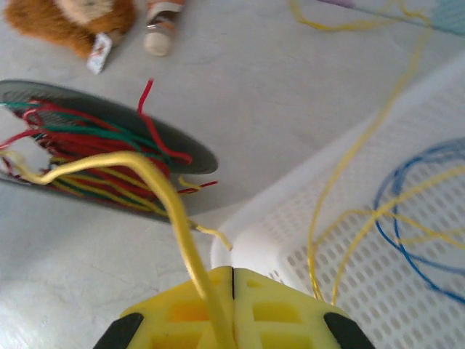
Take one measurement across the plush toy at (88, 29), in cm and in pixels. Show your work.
True size ≈ 16.5 cm
Endpoints: (16, 29), (128, 29)
Apparent size = 128 - 16 = 112 px
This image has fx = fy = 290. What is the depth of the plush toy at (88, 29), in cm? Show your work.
Depth = focal length × true size / apparent size = 290 × 16.5 / 112 = 42.7 cm
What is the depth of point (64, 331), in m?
0.345
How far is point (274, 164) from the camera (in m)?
0.334
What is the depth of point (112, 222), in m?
0.367
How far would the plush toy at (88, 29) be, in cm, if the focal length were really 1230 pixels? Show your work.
Depth = focal length × true size / apparent size = 1230 × 16.5 / 112 = 181.2 cm
